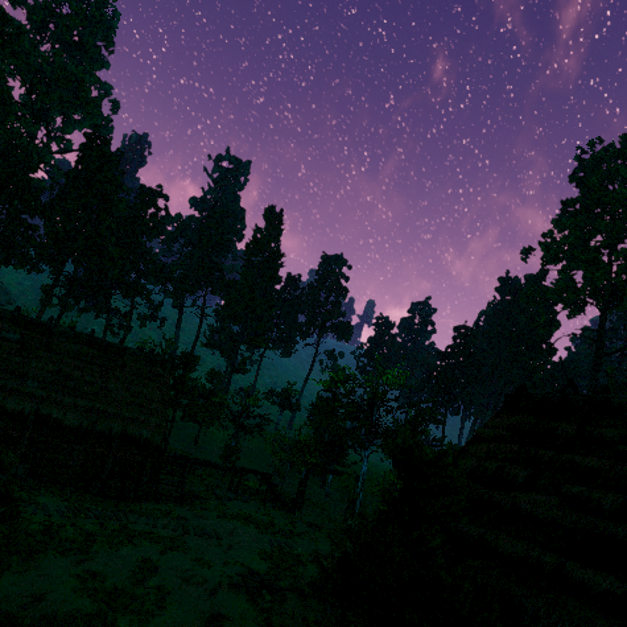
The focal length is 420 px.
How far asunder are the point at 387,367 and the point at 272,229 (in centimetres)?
2936

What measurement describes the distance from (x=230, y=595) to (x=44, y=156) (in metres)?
57.6

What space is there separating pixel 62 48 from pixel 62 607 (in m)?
74.7

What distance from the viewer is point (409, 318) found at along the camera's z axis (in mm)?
78800

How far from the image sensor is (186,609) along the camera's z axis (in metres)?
10.9

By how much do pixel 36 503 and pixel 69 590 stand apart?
669 centimetres

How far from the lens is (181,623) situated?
10292 millimetres

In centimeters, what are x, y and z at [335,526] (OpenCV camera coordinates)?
(152, 1469, 2812)

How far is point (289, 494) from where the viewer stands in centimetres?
3537

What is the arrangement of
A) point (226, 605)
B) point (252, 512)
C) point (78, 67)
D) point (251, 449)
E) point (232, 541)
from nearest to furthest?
point (226, 605) → point (232, 541) → point (252, 512) → point (251, 449) → point (78, 67)

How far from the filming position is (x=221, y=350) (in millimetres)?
60423

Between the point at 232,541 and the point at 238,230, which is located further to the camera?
the point at 238,230

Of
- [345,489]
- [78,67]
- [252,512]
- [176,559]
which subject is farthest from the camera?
[78,67]

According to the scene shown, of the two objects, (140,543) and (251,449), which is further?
(251,449)

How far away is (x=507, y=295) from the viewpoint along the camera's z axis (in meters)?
72.9

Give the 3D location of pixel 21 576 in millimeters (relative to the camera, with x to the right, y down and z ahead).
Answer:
(-8085, 7263, 10380)

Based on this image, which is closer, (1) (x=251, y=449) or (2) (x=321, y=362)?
(1) (x=251, y=449)

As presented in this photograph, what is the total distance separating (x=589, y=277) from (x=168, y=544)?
55555mm

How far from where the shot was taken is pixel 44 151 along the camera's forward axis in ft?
175

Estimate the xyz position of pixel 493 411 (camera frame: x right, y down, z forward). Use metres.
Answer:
(28.03, 15.61, 68.19)

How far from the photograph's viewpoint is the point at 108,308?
50609 millimetres

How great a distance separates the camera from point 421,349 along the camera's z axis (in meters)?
78.9

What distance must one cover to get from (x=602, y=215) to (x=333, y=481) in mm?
53983
